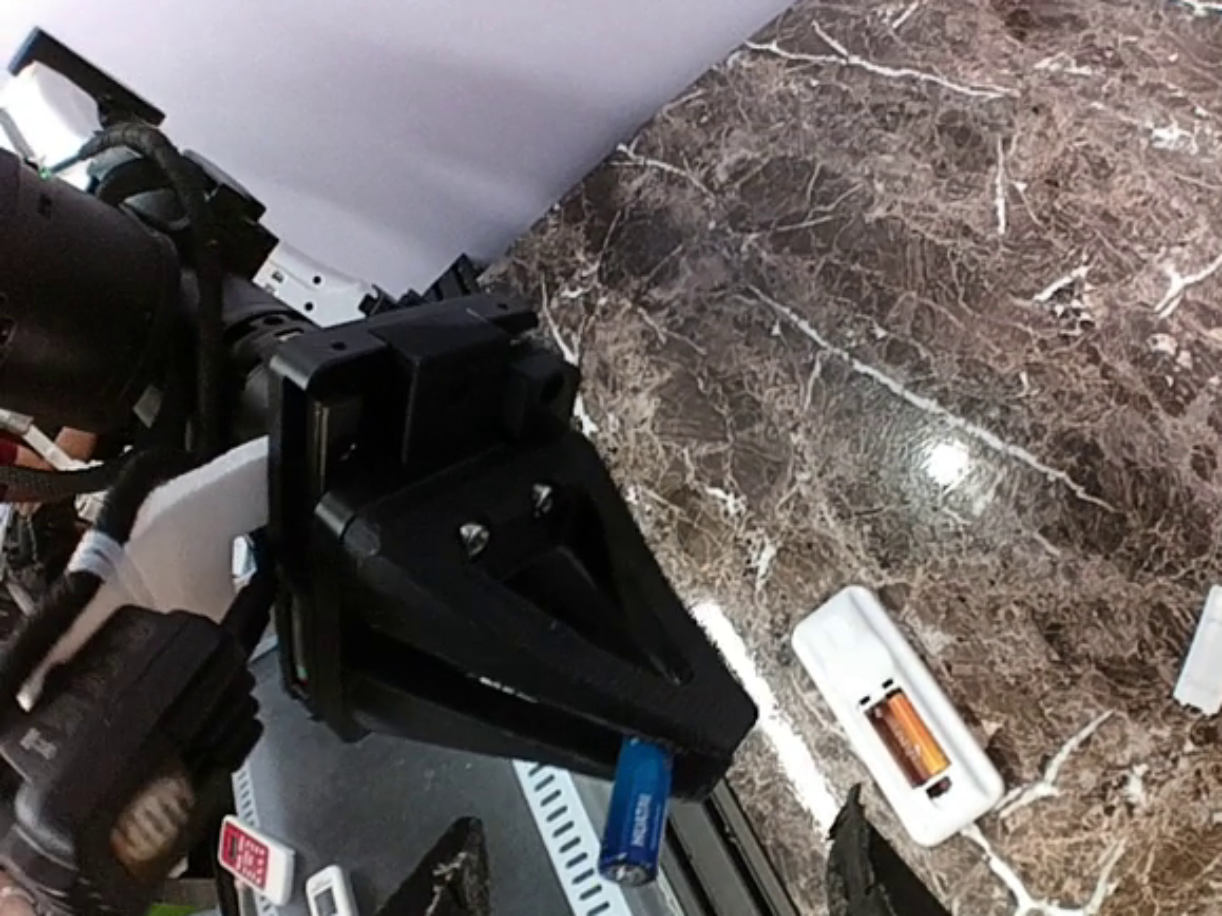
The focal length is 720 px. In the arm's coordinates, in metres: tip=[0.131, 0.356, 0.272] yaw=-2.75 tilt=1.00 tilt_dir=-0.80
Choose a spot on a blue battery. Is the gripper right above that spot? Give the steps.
Blue battery: at (636, 826)
Going straight down, the gripper lands at: (939, 807)
Gap right in the image: about -0.014 m
Gap up in the image: about 0.003 m
Image right, in the arm's axes = (cos(yaw), sin(yaw)) = (cos(-2.75), sin(-2.75)) = (-0.924, -0.382)
Image up, in the arm's axes = (-sin(yaw), cos(yaw)) = (0.382, -0.924)
Move = gap right * image right + gap up * image up = -0.014 * (-0.924, -0.382) + 0.003 * (0.382, -0.924) = (0.014, 0.003) m
Goal = tip + move = (0.131, 0.356) + (0.014, 0.003) = (0.145, 0.359) m
Distance to move = sqrt(0.014^2 + 0.003^2) = 0.014 m
Lined up (within 0.02 m)? 0.014 < 0.02, so yes
